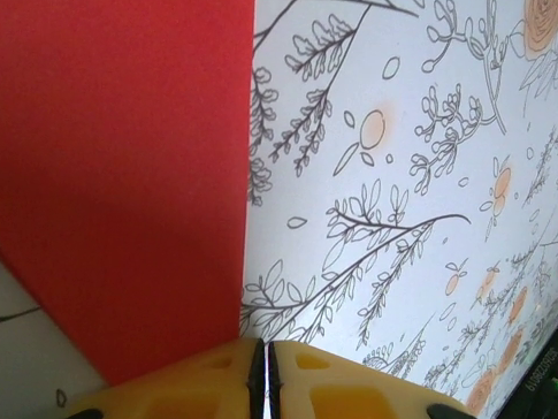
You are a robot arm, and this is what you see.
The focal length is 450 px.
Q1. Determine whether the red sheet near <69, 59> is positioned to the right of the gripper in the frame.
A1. No

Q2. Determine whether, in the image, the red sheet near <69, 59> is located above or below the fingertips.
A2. Above

